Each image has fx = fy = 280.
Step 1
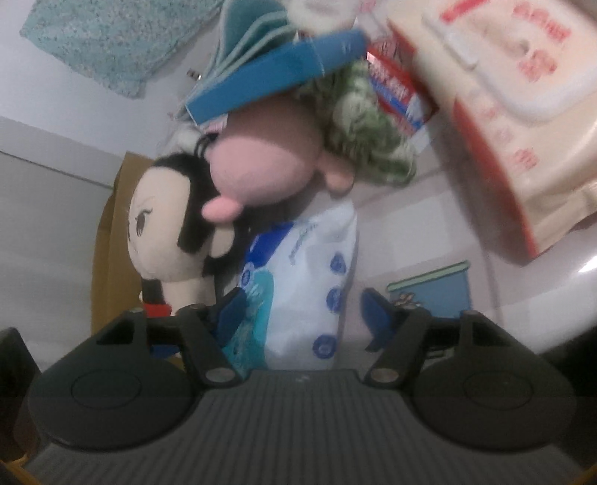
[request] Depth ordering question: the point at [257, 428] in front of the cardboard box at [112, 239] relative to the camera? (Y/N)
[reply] Y
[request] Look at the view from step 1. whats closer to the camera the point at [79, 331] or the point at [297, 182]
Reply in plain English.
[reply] Of the point at [79, 331] and the point at [297, 182], nearest the camera position is the point at [297, 182].
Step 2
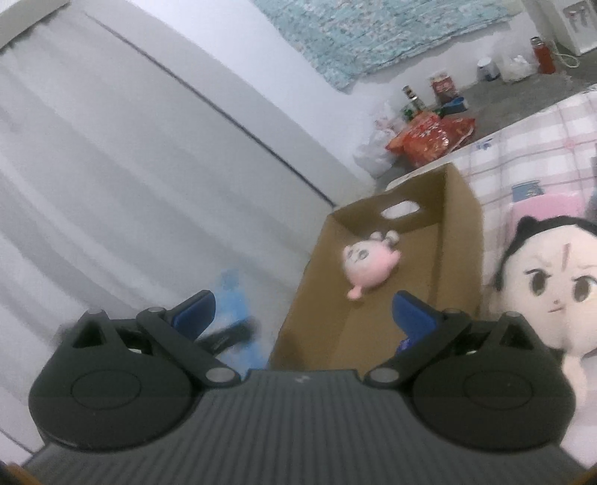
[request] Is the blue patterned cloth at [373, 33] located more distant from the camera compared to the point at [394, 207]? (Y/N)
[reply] Y
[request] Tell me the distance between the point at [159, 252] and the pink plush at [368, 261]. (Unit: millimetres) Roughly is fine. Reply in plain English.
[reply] distance from the point at [159, 252] to the pink plush at [368, 261] is roughly 948 millimeters
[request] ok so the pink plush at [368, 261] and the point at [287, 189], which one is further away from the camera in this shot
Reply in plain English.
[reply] Of the pink plush at [368, 261] and the point at [287, 189], the more remote from the camera is the point at [287, 189].
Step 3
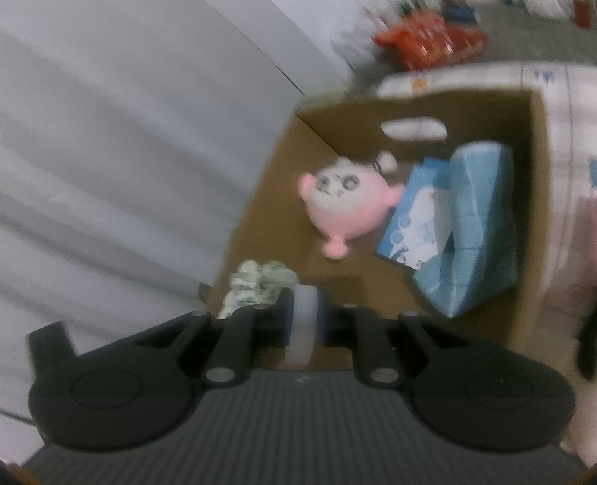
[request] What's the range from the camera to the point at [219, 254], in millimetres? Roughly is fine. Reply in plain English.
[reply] The range from the camera to the point at [219, 254] is 1169 millimeters.
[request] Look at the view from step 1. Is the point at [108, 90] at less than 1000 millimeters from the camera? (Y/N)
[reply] N
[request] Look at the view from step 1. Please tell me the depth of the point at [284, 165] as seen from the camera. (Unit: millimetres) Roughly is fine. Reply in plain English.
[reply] The point at [284, 165] has a depth from the camera of 194 millimeters.
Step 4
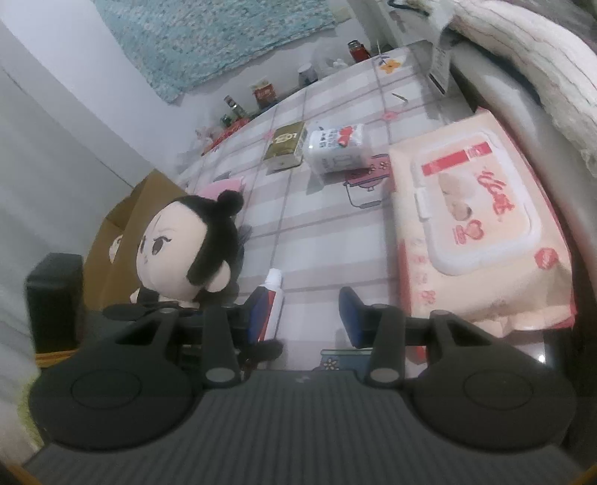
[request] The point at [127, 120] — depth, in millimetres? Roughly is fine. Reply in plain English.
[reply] Seen from the camera, the point at [127, 120] lies at a depth of 1303 millimeters.
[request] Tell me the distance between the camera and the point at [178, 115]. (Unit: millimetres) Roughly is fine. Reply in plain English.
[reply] The picture puts the point at [178, 115] at a depth of 1698 millimeters.
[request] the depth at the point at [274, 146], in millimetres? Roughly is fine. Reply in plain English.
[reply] From the viewpoint of this photo, the point at [274, 146] is 416 millimeters away.
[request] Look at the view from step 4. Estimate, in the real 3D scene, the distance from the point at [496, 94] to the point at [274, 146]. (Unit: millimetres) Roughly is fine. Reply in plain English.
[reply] The segment joining the point at [496, 94] and the point at [274, 146] has a length of 320 millimeters.
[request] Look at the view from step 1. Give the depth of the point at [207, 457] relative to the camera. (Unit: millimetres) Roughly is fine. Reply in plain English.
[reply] The depth at the point at [207, 457] is 34 millimeters.
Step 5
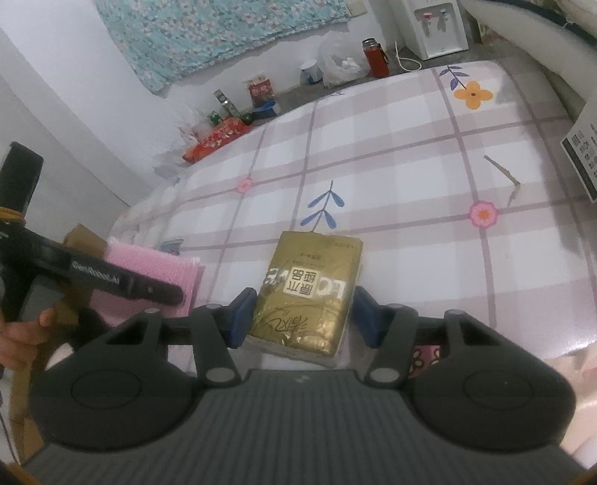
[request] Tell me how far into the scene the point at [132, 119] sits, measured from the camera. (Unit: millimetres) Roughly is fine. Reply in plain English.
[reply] The point at [132, 119] sits 1238 millimeters from the camera.
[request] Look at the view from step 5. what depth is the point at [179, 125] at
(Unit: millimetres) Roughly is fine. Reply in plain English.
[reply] From the lens, the point at [179, 125] is about 1367 millimeters away.
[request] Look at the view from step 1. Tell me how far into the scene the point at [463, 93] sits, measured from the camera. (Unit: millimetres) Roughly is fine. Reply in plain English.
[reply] The range from the camera to the point at [463, 93] is 109 millimeters.
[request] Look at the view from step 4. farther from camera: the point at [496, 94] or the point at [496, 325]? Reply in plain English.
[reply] Of the point at [496, 94] and the point at [496, 325], the camera is farther from the point at [496, 94].
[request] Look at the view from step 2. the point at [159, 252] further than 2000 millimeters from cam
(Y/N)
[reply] N
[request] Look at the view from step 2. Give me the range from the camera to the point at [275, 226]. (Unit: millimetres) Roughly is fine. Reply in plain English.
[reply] From where the picture was taken, the point at [275, 226] is about 1445 millimeters away.
